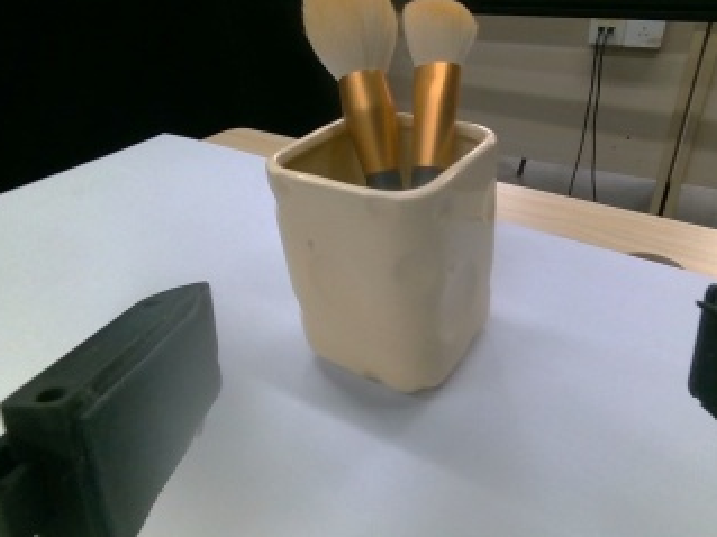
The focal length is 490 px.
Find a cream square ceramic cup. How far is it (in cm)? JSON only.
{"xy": [387, 250], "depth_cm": 18.1}
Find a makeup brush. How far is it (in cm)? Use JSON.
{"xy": [351, 25], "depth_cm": 21.0}
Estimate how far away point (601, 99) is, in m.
1.305
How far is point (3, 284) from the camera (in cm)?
33.7
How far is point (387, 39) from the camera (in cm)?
22.1
